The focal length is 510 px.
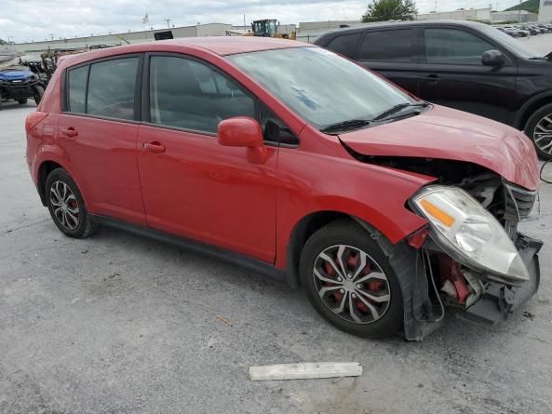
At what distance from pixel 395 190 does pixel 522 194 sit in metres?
0.75

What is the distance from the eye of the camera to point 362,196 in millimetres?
2668

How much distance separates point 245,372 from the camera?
2.77m

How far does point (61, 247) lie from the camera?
4.66m

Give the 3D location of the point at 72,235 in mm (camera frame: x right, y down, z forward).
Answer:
(-1914, 270, 4818)

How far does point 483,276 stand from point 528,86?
464 cm

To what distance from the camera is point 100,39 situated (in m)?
66.8

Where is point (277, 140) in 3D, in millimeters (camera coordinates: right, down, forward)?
(11, -397, 3037)

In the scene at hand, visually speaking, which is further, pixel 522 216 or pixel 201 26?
pixel 201 26

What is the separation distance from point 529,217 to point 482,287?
1.78 feet

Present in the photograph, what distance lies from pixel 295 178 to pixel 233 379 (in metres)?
1.14

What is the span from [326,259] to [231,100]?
46.5 inches

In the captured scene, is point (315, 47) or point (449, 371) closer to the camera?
point (449, 371)

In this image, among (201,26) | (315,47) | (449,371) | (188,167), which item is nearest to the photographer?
(449,371)

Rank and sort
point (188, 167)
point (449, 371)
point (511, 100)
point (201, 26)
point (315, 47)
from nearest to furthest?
point (449, 371)
point (188, 167)
point (315, 47)
point (511, 100)
point (201, 26)

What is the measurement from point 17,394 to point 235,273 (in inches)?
66.1

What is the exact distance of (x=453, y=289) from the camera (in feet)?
8.82

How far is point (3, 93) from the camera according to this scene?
57.7 feet

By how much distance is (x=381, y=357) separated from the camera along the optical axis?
2815 millimetres

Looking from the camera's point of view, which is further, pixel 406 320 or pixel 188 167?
pixel 188 167

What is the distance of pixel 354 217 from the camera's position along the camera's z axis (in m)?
2.76

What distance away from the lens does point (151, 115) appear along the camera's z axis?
373 cm

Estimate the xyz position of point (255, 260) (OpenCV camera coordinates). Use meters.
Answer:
(-0.13, 0.35, 3.32)
